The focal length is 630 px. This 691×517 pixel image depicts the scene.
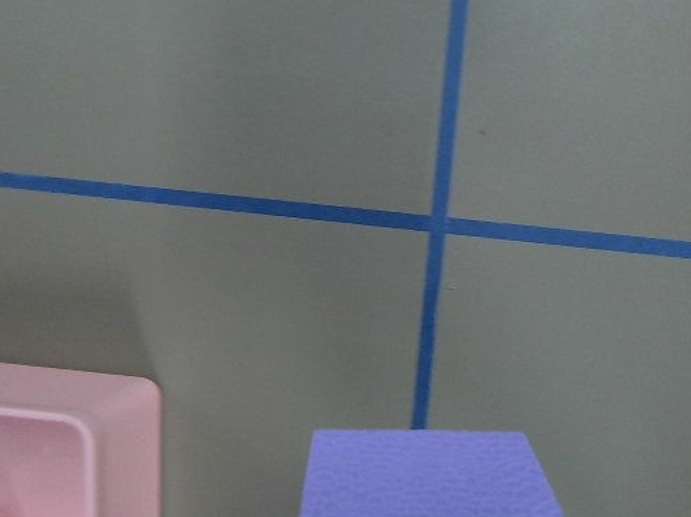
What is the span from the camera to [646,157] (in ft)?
1.186

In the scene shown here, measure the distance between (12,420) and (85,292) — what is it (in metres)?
0.106

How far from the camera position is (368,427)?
0.403 meters

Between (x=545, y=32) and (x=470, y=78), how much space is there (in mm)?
50

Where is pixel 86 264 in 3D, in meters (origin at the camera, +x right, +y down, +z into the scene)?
(-0.169, 0.004, 0.422)

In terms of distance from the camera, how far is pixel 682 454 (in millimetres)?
373

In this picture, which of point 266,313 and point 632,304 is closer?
point 632,304

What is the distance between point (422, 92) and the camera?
1.241ft

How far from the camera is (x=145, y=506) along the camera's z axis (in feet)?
1.301

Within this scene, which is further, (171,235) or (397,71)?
(171,235)

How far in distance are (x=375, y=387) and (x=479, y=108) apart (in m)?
0.184

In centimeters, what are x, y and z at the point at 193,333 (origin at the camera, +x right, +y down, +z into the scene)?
(-9.9, 4.9, 41.5)

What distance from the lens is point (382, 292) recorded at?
15.47 inches

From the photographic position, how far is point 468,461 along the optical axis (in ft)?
0.454

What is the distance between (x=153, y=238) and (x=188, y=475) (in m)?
0.159

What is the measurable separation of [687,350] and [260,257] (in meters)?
0.266

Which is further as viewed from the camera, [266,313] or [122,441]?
[266,313]

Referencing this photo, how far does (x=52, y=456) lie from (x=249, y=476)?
138 mm

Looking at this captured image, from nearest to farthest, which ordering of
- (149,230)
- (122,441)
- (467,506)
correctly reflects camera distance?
1. (467,506)
2. (122,441)
3. (149,230)

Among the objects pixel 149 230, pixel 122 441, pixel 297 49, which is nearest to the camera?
pixel 122 441

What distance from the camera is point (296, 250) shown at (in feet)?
1.310

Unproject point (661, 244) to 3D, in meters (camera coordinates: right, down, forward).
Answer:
(0.186, -0.009, 0.365)

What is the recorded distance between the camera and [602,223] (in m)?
0.369
